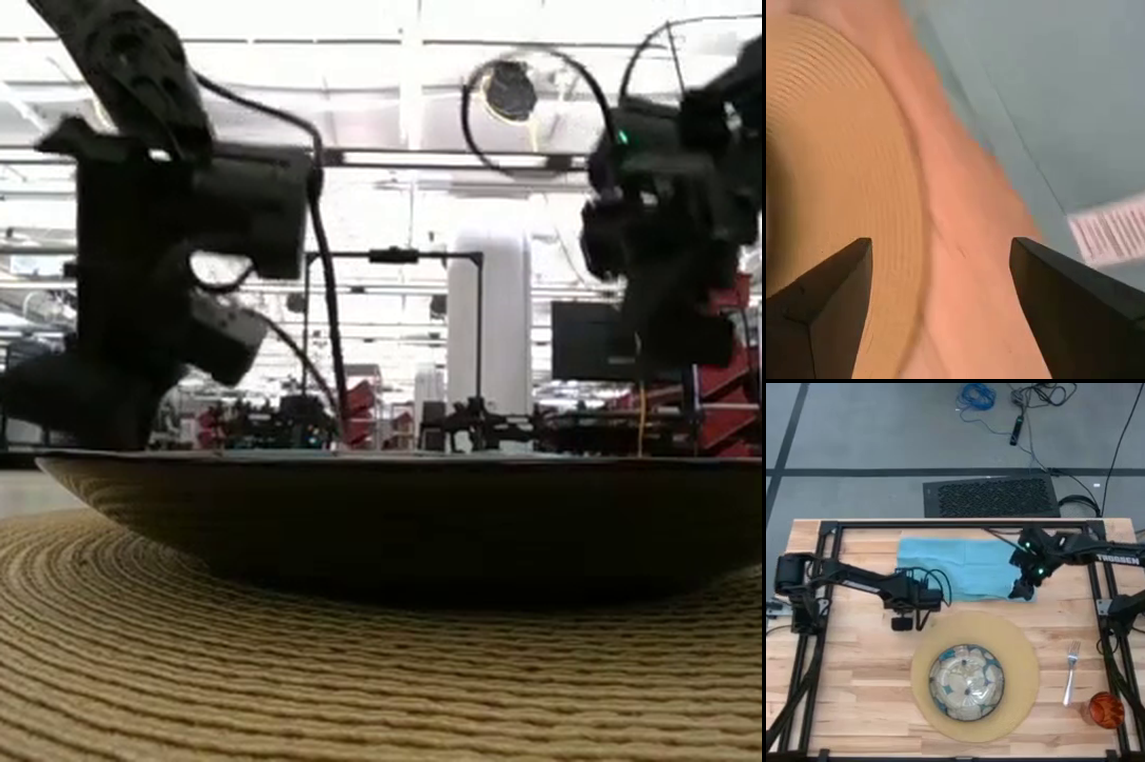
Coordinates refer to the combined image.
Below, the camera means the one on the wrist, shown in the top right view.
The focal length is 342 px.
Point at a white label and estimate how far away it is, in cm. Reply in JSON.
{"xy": [1123, 227], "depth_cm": 15.7}
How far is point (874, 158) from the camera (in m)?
0.23
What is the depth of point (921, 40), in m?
0.22
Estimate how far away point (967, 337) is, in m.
0.20
